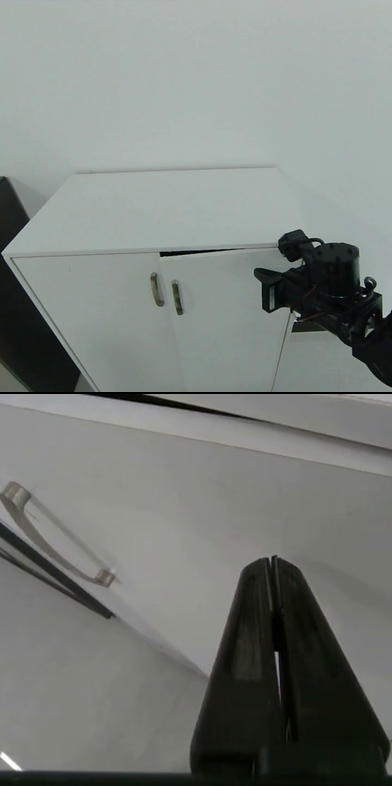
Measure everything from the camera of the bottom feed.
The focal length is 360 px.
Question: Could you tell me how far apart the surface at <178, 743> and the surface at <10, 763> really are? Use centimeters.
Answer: about 47 cm

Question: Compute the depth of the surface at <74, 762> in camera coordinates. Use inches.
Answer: about 35 in

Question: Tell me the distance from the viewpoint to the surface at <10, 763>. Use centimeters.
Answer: about 99 cm

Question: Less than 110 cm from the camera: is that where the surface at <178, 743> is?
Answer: yes

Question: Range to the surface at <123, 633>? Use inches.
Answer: about 40 in

